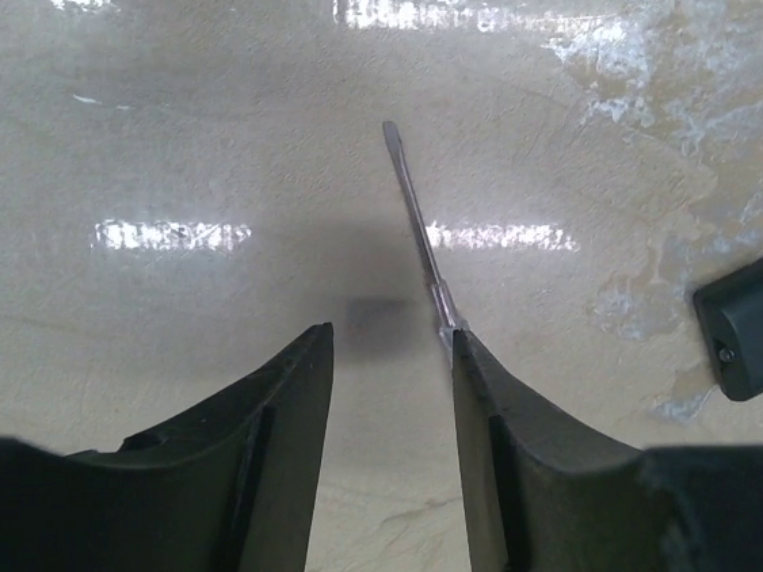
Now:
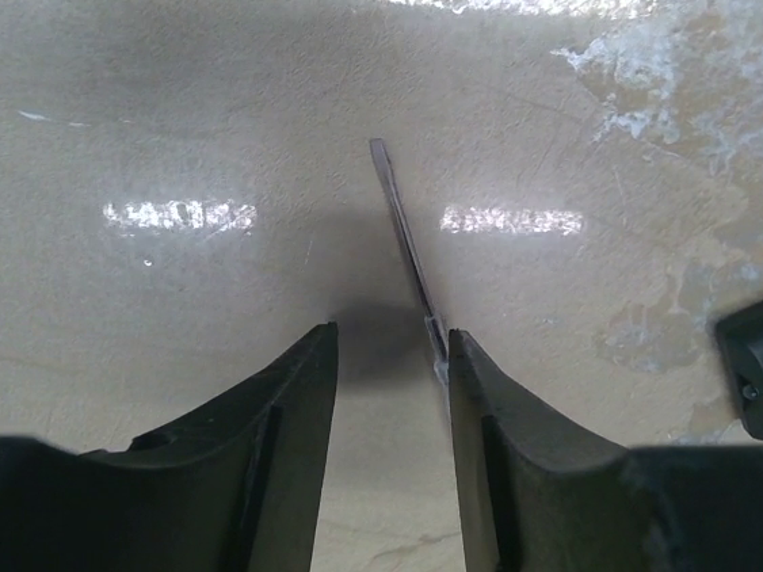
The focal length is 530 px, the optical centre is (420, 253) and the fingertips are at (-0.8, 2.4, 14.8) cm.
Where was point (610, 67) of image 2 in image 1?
[592, 59]
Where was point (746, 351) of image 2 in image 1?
[721, 317]
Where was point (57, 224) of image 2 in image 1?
[102, 198]
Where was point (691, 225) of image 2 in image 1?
[668, 202]
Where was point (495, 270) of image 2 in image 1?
[494, 242]
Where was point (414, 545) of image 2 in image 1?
[420, 509]
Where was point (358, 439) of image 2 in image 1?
[370, 404]
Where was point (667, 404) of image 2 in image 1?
[651, 370]
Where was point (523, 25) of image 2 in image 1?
[516, 22]
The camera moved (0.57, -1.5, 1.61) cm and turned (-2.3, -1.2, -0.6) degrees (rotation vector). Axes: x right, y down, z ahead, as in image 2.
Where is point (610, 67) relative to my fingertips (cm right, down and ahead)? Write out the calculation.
Same point in image 1: (592, 59)
Lens distortion: small
With the camera's turn undone = (592, 59) rotated by (2.3, 1.2, 0.6) degrees = (609, 35)
Parallax in y = 35 − 67 = -32 px
Pixels from centre = 35 − 253 = -218 px
Depth = (focal length × move down − pixels from centre × move ahead) / parallax = (530 × (-1.5) − (-218) × 1.61) / (-32) = (-795 − (-350.98)) / (-32) = -444.02 / (-32) = 13.9 cm
Right of the camera = (x − centre x) × depth / focal length = (610 − 420) × 13.9 / 530 = 5.0 cm
Down from the camera = (y − centre y) × depth / focal length = (67 − 253) × 13.9 / 530 = -4.9 cm
From the fingertips = (right, down, depth) − fingertips = (5.0, -4.9, 13.9) − (-0.8, 2.4, 14.8) = (5.8, -7.3, -0.9) cm
Is that point where the fingertips would close? no
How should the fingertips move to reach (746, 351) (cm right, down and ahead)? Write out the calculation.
Same point in image 1: (721, 317)
Lens distortion: small
With the camera's turn undone = (721, 317) rotated by (2.3, 1.2, 0.6) degrees = (734, 299)
Parallax in y = 299 − 351 = -52 px
Pixels from centre = 299 − 253 = 46 px
Depth = (focal length × move down − pixels from centre × move ahead) / parallax = (530 × (-1.5) − 46 × 1.61) / (-52) = (-795 − 74.06) / (-52) = -869.06 / (-52) = 16.7 cm
Right of the camera = (x − centre x) × depth / focal length = (746 − 420) × 16.7 / 530 = 10.3 cm
Down from the camera = (y − centre y) × depth / focal length = (351 − 253) × 16.7 / 530 = 3.1 cm
From the fingertips = (right, down, depth) − fingertips = (10.3, 3.1, 16.7) − (-0.8, 2.4, 14.8) = (11.1, 0.7, 1.9) cm
Is that point where the fingertips would close? no
